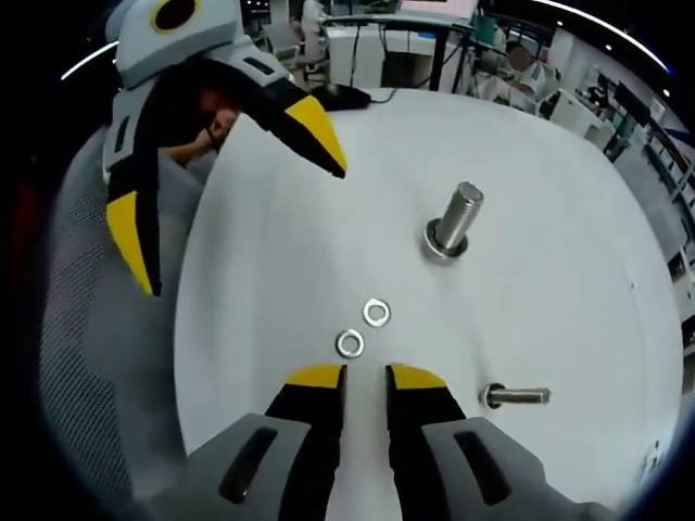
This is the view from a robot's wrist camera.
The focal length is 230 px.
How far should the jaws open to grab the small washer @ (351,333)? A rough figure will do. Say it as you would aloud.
two centimetres

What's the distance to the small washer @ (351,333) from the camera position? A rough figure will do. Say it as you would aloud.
fifteen centimetres

